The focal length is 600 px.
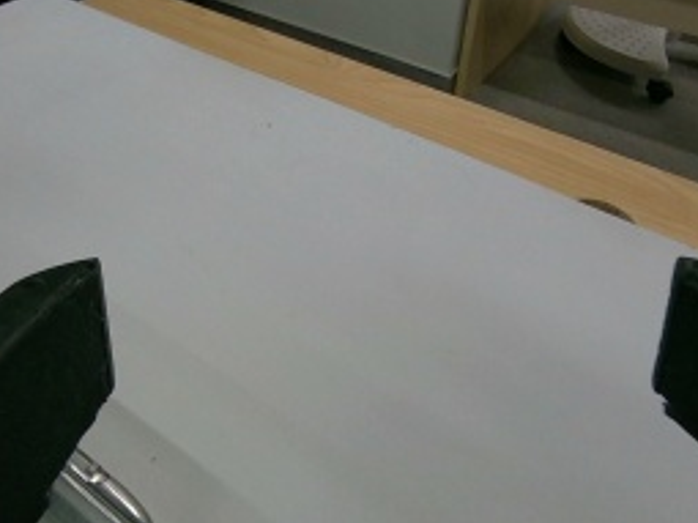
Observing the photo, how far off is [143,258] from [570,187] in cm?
28.0

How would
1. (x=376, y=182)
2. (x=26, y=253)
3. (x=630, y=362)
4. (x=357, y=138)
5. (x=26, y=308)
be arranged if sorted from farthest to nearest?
1. (x=357, y=138)
2. (x=376, y=182)
3. (x=26, y=253)
4. (x=630, y=362)
5. (x=26, y=308)

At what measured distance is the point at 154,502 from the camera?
0.758 ft

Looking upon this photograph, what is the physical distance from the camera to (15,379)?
0.217 feet

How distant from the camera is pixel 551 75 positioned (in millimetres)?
1636

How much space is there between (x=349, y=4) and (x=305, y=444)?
144.2cm

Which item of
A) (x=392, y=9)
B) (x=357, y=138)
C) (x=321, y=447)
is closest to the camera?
(x=321, y=447)

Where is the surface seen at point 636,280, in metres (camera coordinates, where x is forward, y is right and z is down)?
(0.323, 0.154, 0.010)

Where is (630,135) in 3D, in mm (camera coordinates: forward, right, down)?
(1446, 681, -305)

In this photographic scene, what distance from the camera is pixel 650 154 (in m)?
1.396

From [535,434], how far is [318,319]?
111 mm

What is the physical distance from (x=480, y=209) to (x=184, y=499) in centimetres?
22.6

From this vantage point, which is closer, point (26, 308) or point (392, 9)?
point (26, 308)

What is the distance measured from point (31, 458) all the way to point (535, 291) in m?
0.280

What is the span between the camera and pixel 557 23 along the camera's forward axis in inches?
73.37

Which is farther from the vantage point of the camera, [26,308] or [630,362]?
[630,362]

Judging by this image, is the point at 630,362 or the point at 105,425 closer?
the point at 105,425

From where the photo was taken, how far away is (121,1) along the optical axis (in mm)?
590

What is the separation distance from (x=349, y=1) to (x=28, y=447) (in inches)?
62.08

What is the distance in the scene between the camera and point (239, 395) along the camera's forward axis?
26.5 cm

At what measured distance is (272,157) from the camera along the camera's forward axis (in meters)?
0.386

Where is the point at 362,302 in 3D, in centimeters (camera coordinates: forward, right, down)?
(30.5, 0.7, 2.1)

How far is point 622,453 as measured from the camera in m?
0.254
